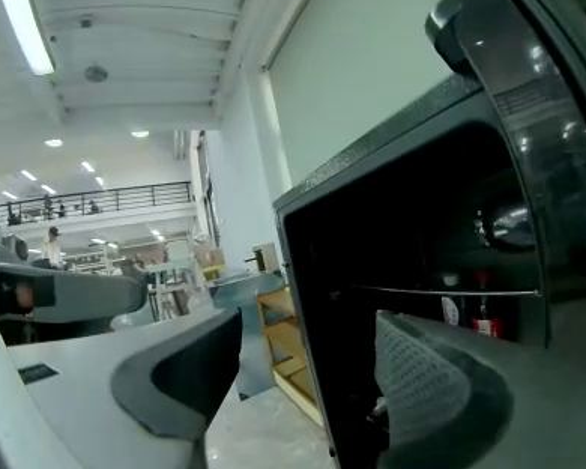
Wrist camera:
Does this frame include the bottle? yes
